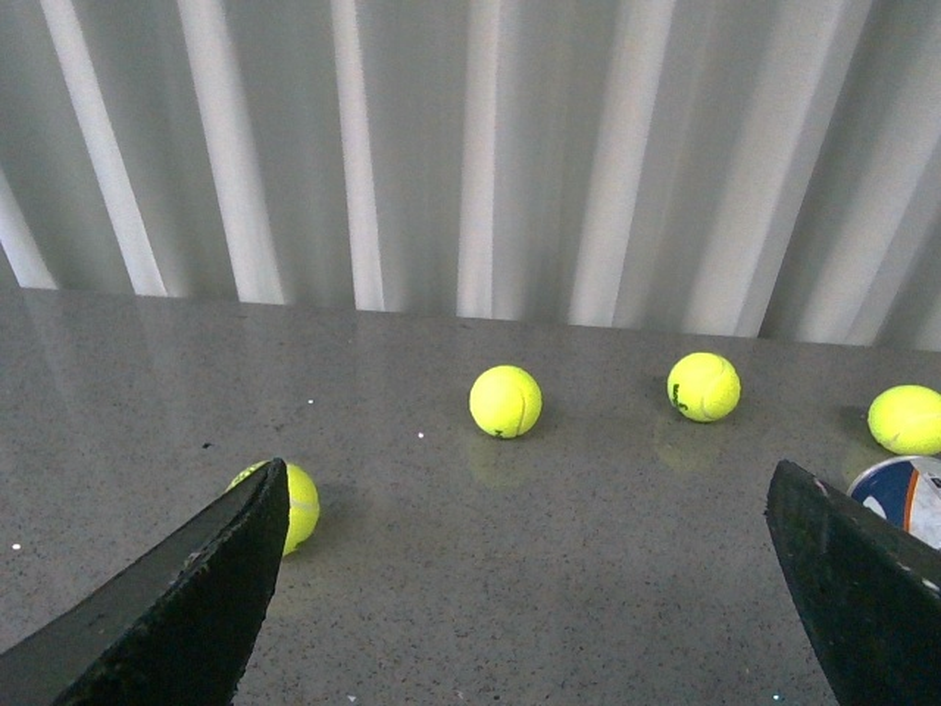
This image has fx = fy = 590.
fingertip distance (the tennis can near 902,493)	0.379 m
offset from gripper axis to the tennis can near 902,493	0.264 m to the right / 0.186 m down
